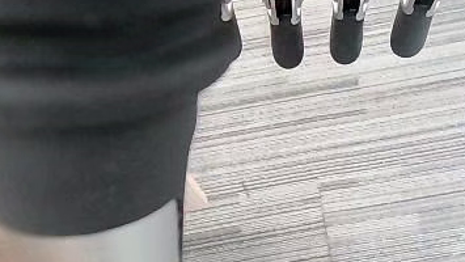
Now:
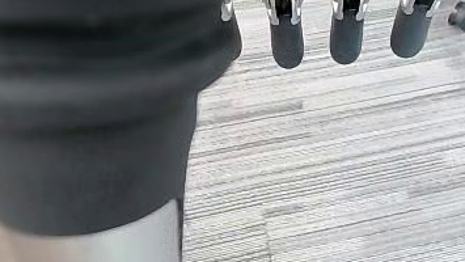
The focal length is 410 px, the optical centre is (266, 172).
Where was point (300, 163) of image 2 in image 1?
[355, 139]
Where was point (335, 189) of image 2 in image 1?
[391, 165]
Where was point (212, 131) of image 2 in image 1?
[269, 107]
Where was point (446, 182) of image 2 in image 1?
out of view
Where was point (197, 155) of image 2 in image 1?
[255, 129]
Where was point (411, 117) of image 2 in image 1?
out of view
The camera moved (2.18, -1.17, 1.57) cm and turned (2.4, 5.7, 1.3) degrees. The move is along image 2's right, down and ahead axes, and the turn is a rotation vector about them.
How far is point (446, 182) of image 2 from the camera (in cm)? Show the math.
Match in image 1: out of view, so can't triangulate
Depth by eye ~ 59.7 cm
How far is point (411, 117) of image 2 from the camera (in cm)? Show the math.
Match in image 1: out of view, so can't triangulate
Depth by eye ~ 66.6 cm
